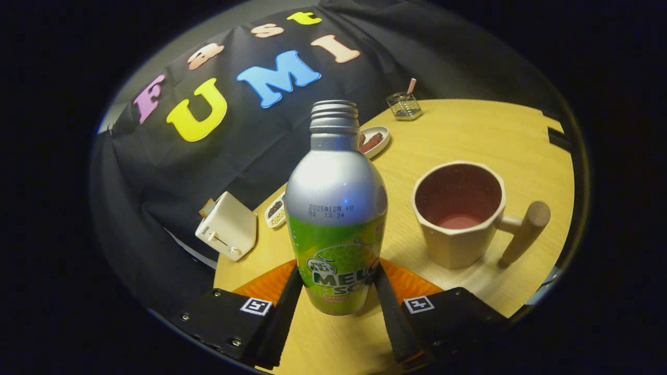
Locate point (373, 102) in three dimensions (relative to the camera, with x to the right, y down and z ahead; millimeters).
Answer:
(182, -551, 759)

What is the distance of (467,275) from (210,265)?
42.49 inches

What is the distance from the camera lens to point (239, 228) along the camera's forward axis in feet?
1.26

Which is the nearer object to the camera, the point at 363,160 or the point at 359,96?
the point at 363,160

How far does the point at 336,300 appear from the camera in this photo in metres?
0.11

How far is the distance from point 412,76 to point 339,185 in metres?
1.02

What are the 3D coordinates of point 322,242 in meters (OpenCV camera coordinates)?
(-0.009, 0.029, 0.086)

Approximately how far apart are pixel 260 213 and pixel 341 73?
82.4 cm

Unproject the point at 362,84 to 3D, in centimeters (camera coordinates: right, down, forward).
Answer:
(12.0, -64.6, 69.9)

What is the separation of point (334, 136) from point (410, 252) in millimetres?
189

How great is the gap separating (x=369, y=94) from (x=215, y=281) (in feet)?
3.76

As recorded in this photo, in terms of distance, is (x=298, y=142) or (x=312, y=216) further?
(x=298, y=142)

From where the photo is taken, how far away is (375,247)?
10.0 centimetres

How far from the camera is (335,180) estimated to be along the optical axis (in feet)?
0.27

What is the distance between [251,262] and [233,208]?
19.3 centimetres

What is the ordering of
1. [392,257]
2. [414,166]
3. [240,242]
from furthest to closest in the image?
[240,242]
[414,166]
[392,257]

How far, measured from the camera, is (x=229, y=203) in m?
0.43

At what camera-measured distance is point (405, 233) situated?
0.22 m

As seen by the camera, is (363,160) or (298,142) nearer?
(363,160)

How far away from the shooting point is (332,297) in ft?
0.35

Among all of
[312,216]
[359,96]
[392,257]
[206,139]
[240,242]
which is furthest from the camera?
[359,96]

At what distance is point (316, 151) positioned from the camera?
91 millimetres

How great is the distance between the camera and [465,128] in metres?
0.32
